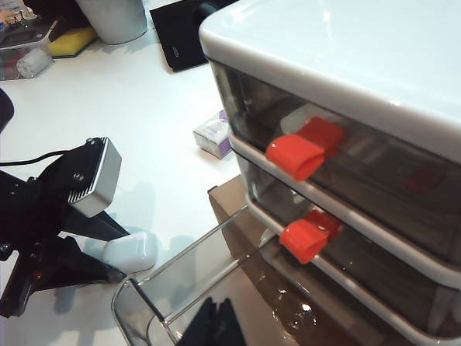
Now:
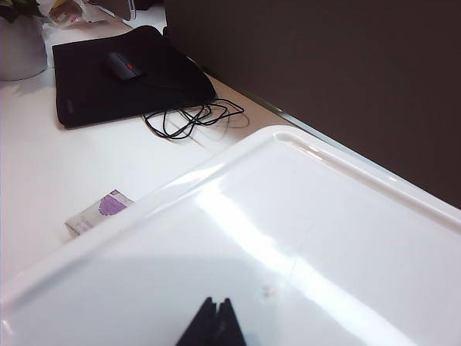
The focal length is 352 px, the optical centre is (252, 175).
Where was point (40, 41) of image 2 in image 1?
[139, 4]
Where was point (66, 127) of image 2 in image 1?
[174, 71]
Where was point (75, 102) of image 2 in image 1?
[179, 48]
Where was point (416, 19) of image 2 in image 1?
out of view
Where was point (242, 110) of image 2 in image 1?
hidden
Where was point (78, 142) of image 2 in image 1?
[187, 80]
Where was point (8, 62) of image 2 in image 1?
[116, 26]
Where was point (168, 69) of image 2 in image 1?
hidden
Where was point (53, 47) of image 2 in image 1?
[150, 11]
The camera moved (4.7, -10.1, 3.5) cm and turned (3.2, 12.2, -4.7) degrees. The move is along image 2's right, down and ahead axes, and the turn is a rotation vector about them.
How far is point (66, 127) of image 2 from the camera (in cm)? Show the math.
Match in image 1: (174, 71)
Lens distortion: small
Without the rotation = (174, 71) rotated by (-3.2, -12.2, 4.7) degrees = (101, 76)
Disparity in y = 76 - 127 = -51 px
Pixels from centre = 76 - 175 = -99 px
Depth = (focal length * move down - pixels from centre * move ahead) / disparity = (352 * (-10.1) - (-99) * 3.5) / (-51) = (-3555.2 - (-346.5)) / (-51) = -3208.7 / (-51) = 62.9 cm
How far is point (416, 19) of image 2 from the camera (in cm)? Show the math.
Match in image 1: out of view, so can't triangulate
Depth ~ 40.0 cm
